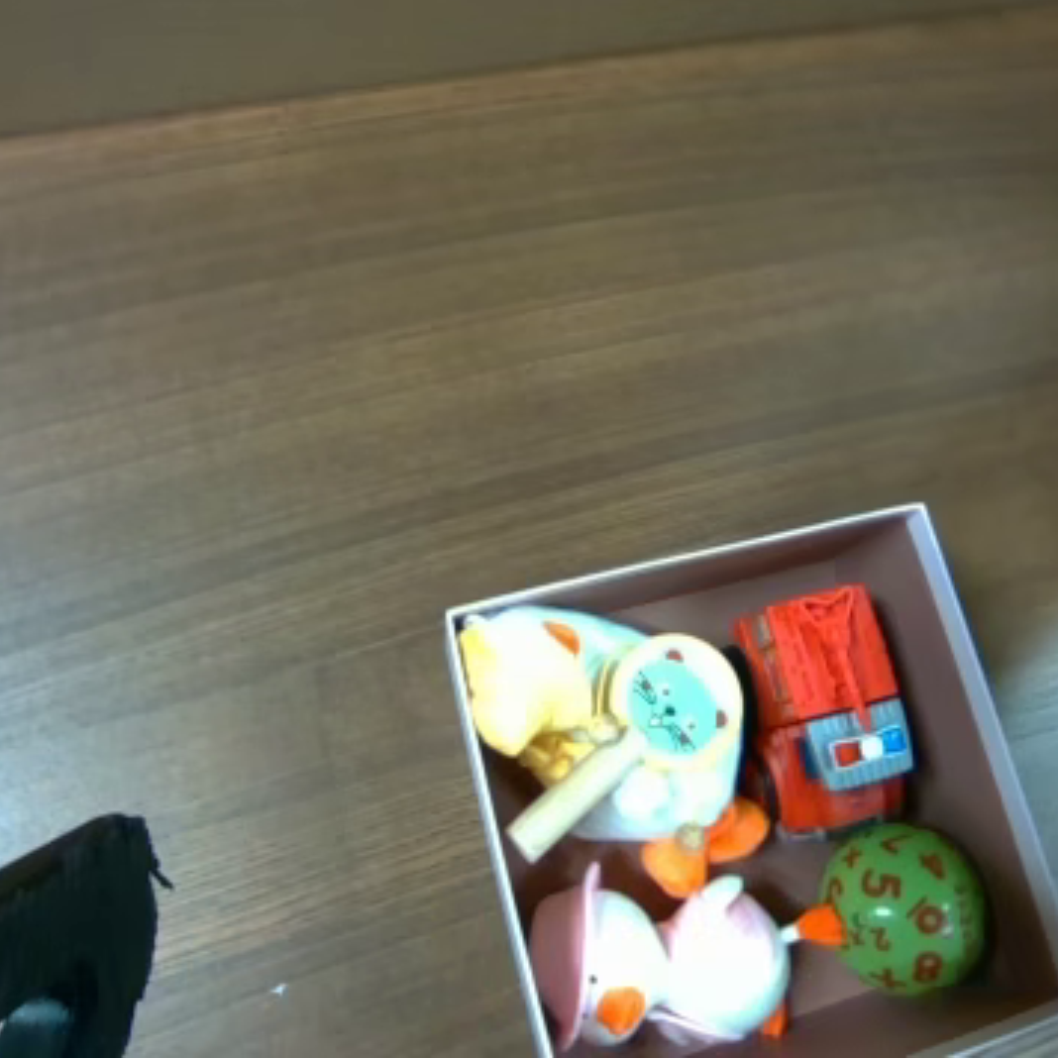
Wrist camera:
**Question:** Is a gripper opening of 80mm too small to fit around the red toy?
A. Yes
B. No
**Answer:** B

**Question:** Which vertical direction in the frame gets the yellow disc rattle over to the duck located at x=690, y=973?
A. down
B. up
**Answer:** A

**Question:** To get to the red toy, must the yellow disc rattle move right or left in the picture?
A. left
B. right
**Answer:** B

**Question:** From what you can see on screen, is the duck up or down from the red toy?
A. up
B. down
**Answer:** B

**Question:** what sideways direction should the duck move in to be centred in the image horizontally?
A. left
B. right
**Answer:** A

